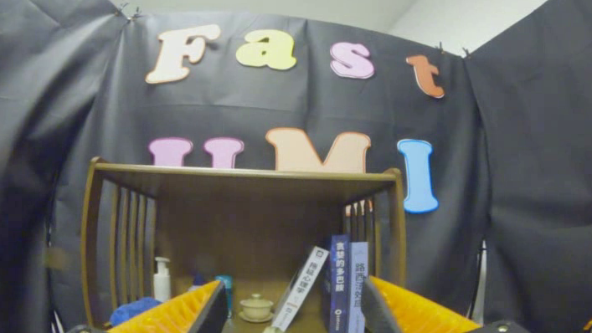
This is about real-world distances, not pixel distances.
The distance from the spot at pixel x=153, y=323 to the spot at pixel x=126, y=115 is 37.2 inches.
The real-world distance between the spot at pixel x=119, y=244 and the spot at pixel x=494, y=35 is approximately 77.1 inches.
Between the spot at pixel x=494, y=35 and the spot at pixel x=153, y=323, the greater distance from the camera belongs to the spot at pixel x=494, y=35.
